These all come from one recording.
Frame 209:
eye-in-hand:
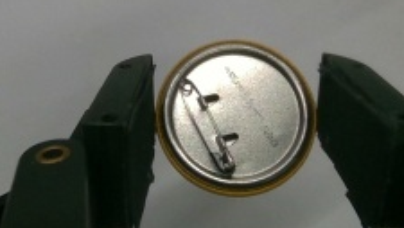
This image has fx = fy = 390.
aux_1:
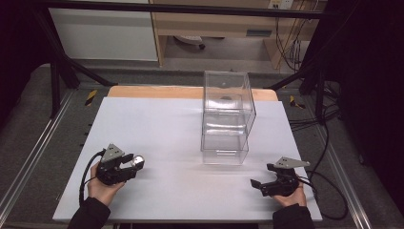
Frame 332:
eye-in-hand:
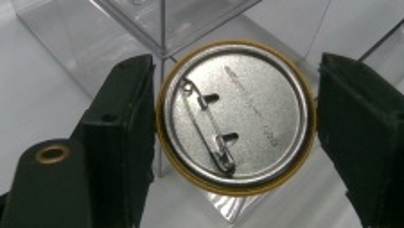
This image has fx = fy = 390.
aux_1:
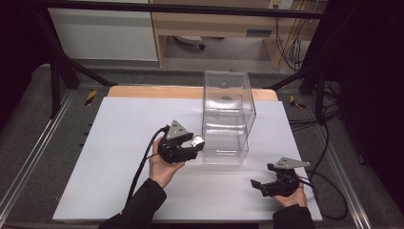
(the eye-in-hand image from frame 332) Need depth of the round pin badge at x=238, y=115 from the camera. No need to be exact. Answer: 4 inches
